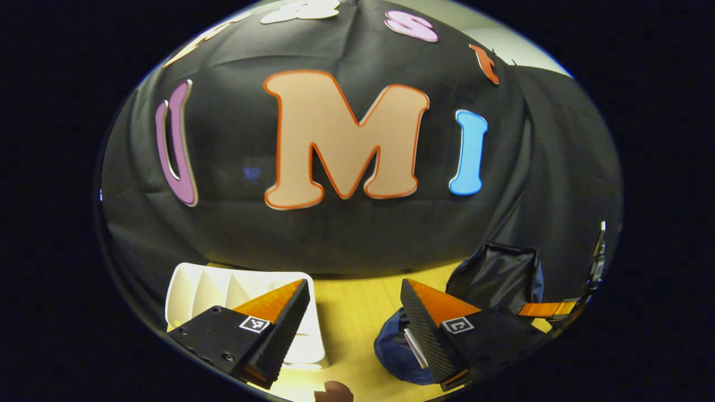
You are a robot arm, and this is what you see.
Of the spot at pixel [349, 76] and the spot at pixel [275, 262], the one with the larger depth is the spot at pixel [275, 262].
Measured point to point, the spot at pixel [305, 211] and the spot at pixel [275, 262] are 20.7 centimetres apart.
The camera sees the spot at pixel [460, 127] at a depth of 41.6 centimetres.
